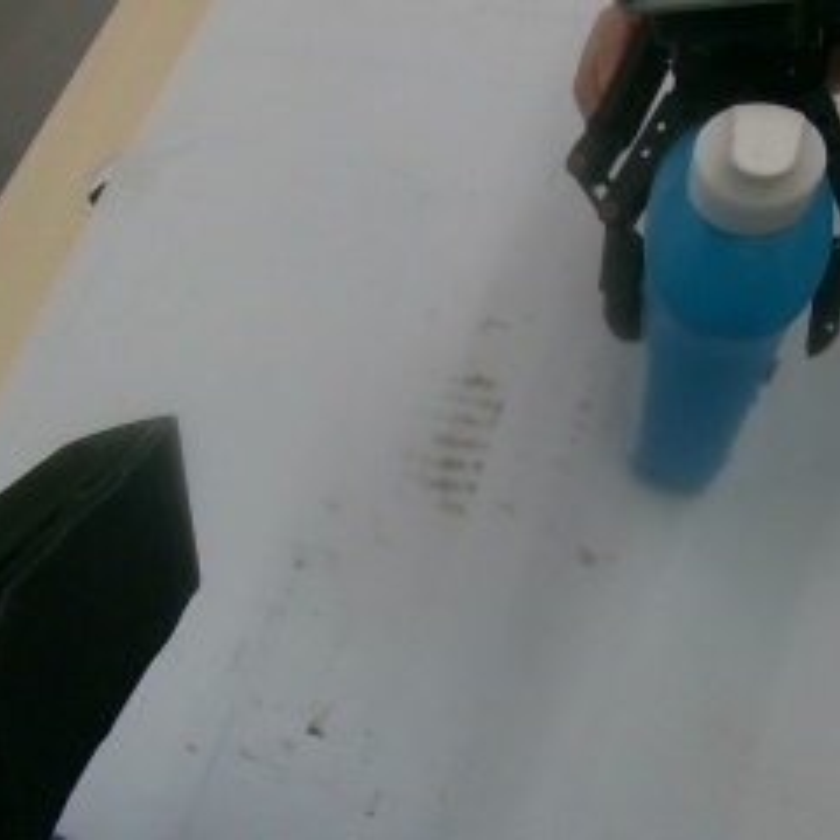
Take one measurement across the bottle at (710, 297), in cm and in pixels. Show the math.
Actual size ≈ 4.5 cm
Edge pixels: (644, 293), (805, 303)
Size in pixels = sqrt((805 - 644)^2 + (303 - 293)^2) = 161 px
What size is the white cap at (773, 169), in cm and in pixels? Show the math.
Actual size ≈ 3.2 cm
Edge pixels: (691, 169), (824, 169)
Size in pixels = 824 - 691 = 133 px
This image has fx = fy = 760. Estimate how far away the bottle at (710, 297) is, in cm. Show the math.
Distance from the camera = focal length * actual size / size in pixels = 760 * 4.5 / 161 = 21.2 cm
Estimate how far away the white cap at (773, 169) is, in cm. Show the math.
Distance from the camera = focal length * actual size / size in pixels = 760 * 3.2 / 133 = 18.3 cm
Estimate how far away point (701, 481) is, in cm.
34.5
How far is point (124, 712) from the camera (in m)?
0.350
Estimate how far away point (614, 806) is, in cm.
31.2
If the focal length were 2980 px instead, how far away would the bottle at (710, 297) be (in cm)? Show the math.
Distance from the camera = focal length * actual size / size in pixels = 2980 * 4.5 / 161 = 83.3 cm
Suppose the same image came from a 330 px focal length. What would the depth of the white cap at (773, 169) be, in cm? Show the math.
Distance from the camera = focal length * actual size / size in pixels = 330 * 3.2 / 133 = 7.9 cm
